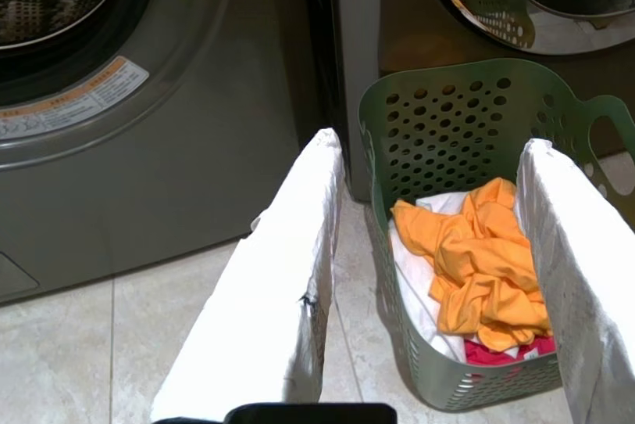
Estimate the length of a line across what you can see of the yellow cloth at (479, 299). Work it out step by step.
Real span ≈ 18.4 cm
Edge pixels: (457, 214), (492, 349)
Span in the image = √((492 - 457)² + (349 - 214)²) = 139 px
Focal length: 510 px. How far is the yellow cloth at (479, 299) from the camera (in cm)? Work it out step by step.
Depth = focal length · real span / span in the image = 510 · 18.4 / 139 = 67.5 cm
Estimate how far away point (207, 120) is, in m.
0.628
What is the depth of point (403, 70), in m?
0.654
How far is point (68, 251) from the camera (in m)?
0.710
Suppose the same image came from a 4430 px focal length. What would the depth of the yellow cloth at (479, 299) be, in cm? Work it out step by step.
Depth = focal length · real span / span in the image = 4430 · 18.4 / 139 = 586.4 cm
